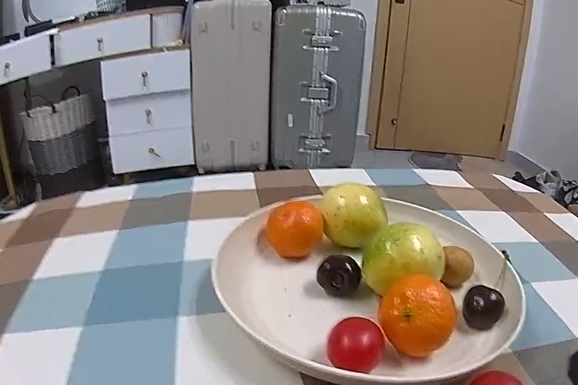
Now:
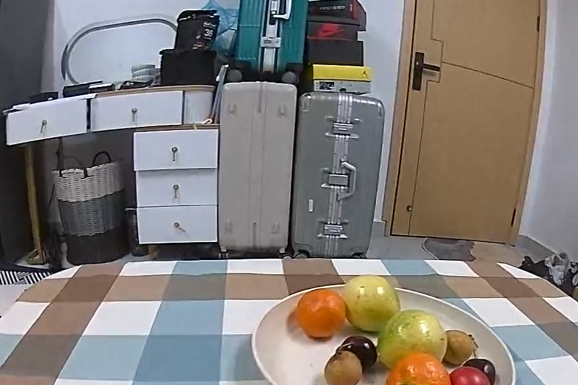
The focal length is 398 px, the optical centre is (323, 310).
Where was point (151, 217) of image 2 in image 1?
[124, 145]
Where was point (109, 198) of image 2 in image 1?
[81, 132]
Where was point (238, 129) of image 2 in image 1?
[210, 48]
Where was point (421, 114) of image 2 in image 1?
[404, 28]
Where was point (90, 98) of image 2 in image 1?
[53, 34]
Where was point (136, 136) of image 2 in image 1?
[104, 65]
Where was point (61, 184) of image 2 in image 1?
[30, 124]
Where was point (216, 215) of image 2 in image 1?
[191, 137]
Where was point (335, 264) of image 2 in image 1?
[313, 175]
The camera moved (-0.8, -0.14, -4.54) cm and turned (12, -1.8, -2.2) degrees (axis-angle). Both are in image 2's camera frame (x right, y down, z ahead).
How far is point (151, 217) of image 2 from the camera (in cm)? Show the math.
Match in image 1: (124, 145)
Lens distortion: too large to triangulate
Estimated depth: about 148.7 cm
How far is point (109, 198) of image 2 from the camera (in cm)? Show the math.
Match in image 1: (81, 132)
Lens distortion: too large to triangulate
Estimated depth: about 145.4 cm
